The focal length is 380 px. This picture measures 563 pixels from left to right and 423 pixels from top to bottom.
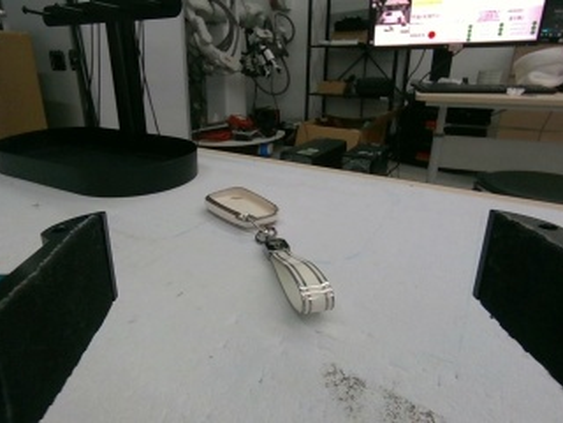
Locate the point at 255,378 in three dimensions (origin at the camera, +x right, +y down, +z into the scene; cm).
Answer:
(-1.1, 7.3, 16.6)

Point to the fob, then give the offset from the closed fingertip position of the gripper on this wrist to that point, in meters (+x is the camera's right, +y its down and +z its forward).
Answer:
(241, 208), offset (-0.034, -0.009, 0.212)

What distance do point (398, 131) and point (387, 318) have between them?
107.82 inches

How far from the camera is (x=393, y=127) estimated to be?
2.85m

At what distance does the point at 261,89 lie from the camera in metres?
3.59

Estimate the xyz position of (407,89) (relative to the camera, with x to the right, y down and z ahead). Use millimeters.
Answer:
(981, -960, 3075)

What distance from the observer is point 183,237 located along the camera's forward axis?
0.962ft

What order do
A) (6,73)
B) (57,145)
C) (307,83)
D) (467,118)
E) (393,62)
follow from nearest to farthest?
(57,145), (6,73), (467,118), (393,62), (307,83)

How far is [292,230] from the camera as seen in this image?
1.011ft

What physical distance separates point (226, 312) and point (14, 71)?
76.66 inches

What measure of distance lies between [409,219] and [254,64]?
307.9 cm

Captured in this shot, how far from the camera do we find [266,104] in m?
3.62

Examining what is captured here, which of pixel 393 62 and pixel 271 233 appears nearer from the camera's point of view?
pixel 271 233

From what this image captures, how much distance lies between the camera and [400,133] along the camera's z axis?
2.76 meters

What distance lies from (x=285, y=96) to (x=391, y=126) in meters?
1.11

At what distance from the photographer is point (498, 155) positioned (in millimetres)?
1705

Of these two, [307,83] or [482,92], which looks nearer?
[482,92]

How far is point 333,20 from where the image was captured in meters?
3.19

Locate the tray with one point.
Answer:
(97, 161)
